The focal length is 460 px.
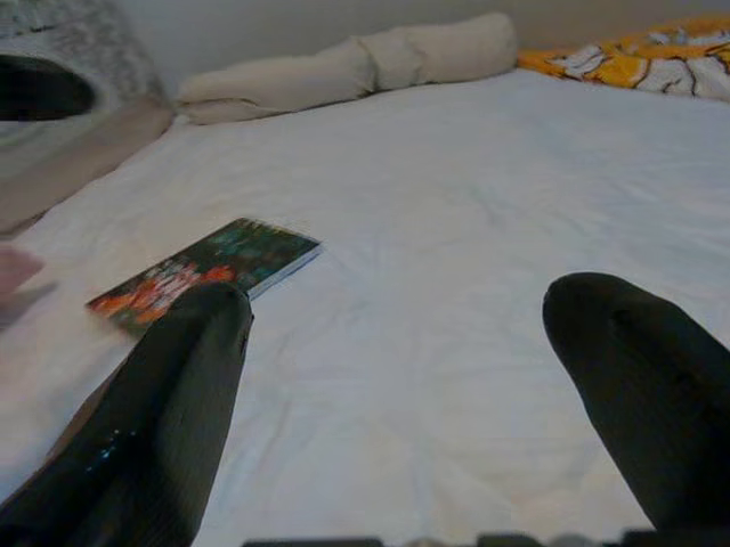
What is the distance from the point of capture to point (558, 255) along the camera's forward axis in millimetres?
420

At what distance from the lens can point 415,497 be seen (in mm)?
250

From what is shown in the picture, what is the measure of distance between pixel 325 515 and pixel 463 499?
74 millimetres

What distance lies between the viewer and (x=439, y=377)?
31.5 centimetres

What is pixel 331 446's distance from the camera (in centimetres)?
28.1

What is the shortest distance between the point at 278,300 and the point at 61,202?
2.017 feet

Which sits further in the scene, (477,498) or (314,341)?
(314,341)

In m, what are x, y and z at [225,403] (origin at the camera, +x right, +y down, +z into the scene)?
(-0.026, 0.025, 0.086)

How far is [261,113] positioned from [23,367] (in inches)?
32.60

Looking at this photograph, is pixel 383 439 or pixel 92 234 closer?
pixel 383 439

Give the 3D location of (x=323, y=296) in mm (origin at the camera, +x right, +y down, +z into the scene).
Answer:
(-37, 23, 417)

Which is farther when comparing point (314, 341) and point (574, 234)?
point (574, 234)

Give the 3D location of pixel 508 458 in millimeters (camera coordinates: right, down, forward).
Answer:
(80, 105, 259)

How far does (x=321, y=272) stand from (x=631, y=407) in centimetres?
38.6

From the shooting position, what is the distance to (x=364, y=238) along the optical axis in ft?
1.65

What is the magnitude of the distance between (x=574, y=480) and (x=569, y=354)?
7.38 inches

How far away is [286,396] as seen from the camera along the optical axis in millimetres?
320

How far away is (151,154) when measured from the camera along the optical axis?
96.5 cm

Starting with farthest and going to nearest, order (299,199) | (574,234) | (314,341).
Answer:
(299,199)
(574,234)
(314,341)

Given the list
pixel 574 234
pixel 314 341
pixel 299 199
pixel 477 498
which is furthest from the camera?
pixel 299 199

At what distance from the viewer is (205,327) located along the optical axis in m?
0.08

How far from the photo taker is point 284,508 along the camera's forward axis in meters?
0.25

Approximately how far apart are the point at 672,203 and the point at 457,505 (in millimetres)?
396
